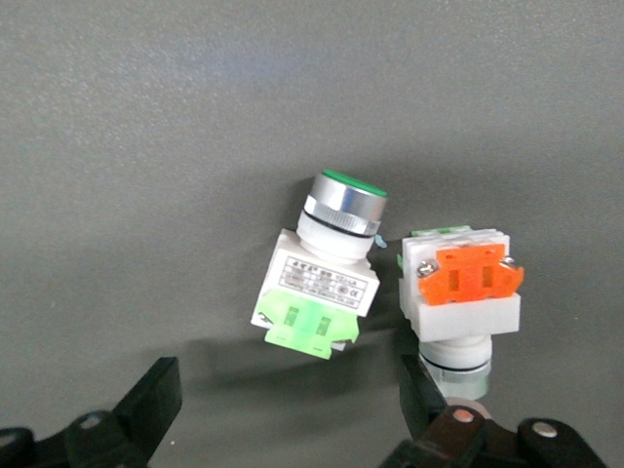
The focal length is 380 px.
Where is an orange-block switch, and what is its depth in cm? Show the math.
Position in the image: (473, 272)
Opposite edges: (418, 279), (521, 267)
Span in pixels = sqrt((521 - 418)^2 + (279 - 267)^2) = 104 px
Physical span ≈ 3.6 cm
Depth = focal length * physical span / span in pixels = 380 * 3.6 / 104 = 13.2 cm
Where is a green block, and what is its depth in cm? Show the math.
Position in the image: (306, 326)
Opposite edges: (256, 310), (352, 341)
Span in pixels = sqrt((352 - 256)^2 + (341 - 310)^2) = 101 px
Physical span ≈ 3.7 cm
Depth = focal length * physical span / span in pixels = 380 * 3.7 / 101 = 13.9 cm
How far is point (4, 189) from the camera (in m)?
0.14
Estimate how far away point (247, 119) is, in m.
0.14
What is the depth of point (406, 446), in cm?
8.6
